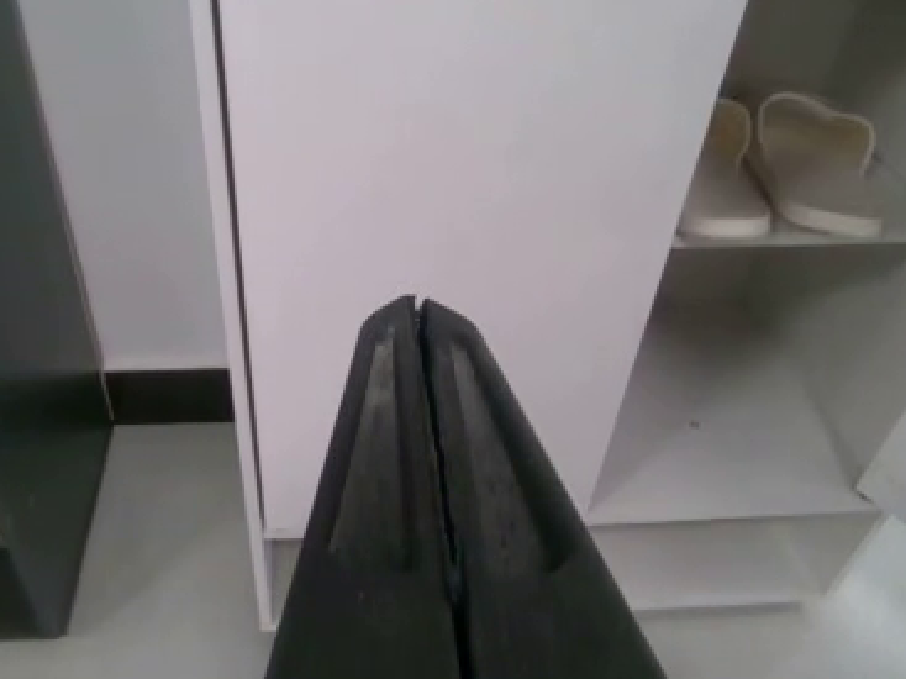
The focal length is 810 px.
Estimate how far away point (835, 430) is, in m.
0.59
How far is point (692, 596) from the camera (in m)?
0.61
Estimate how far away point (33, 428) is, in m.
0.56
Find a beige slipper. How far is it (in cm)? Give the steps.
Location: (813, 149)
Opposite edges: (751, 164), (870, 164)
Size in the image = 870 - 751 = 119 px
Real size ≈ 7.7 cm
Depth = focal length · real size / size in the image = 810 · 7.7 / 119 = 52.4 cm
